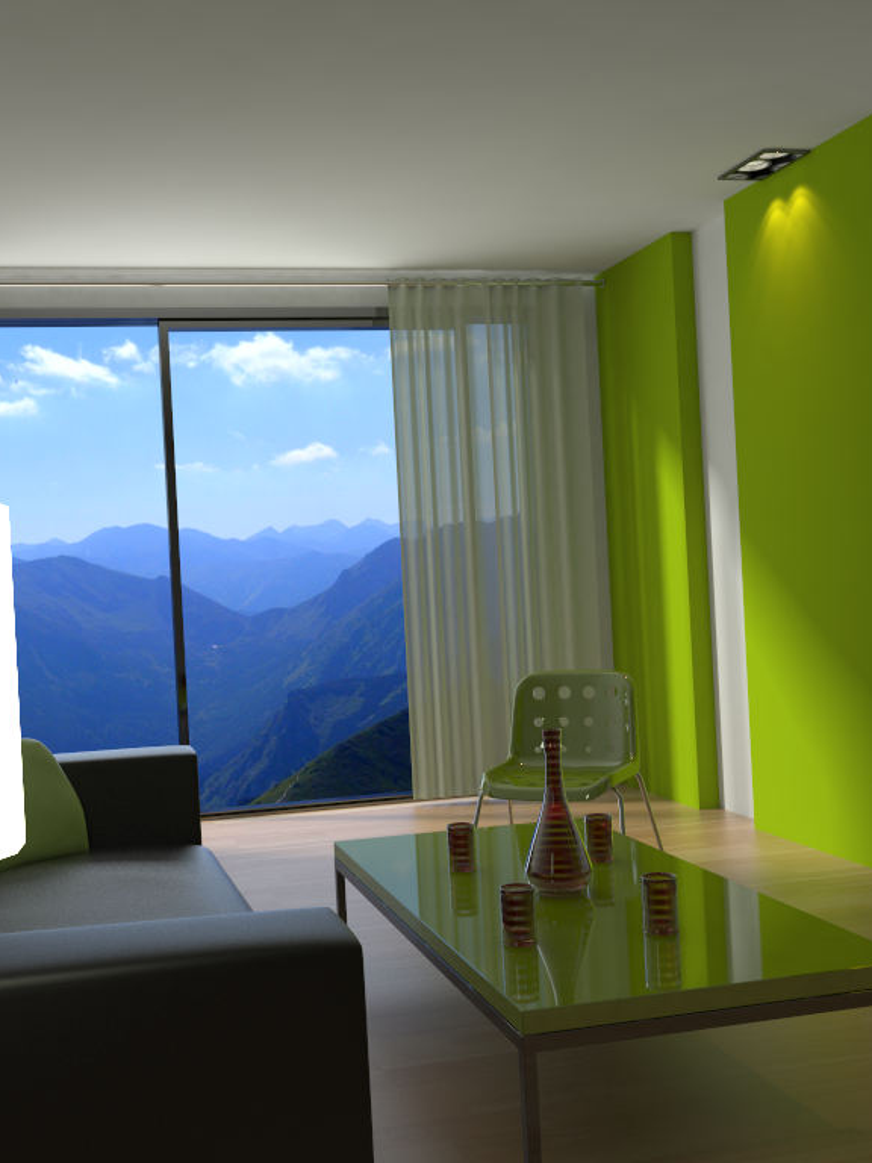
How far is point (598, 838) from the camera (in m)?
3.575
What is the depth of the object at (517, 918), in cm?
285.2
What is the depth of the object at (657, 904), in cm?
288.6
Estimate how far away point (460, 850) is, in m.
3.544
